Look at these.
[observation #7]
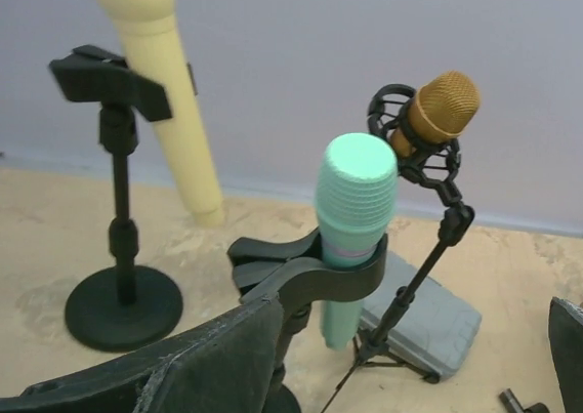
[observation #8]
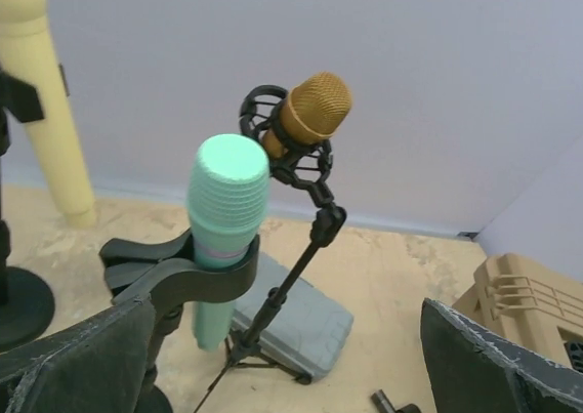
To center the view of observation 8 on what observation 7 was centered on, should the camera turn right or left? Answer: Left.
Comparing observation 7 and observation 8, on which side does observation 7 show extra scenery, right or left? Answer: Left.
